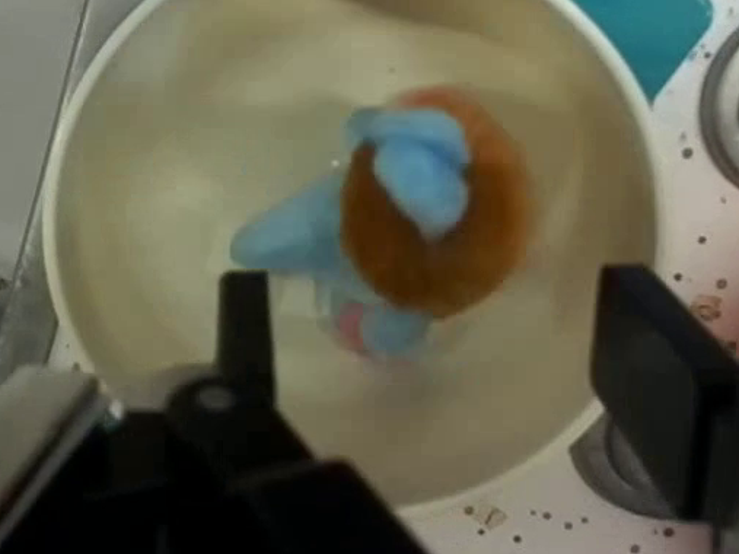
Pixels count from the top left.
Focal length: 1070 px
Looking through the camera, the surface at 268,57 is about 0.254 m away.
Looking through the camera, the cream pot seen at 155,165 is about 0.251 m away.
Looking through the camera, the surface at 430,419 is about 0.269 m away.
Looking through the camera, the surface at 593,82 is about 0.215 m away.
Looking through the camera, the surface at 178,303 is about 0.267 m away.
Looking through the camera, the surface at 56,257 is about 0.219 m away.
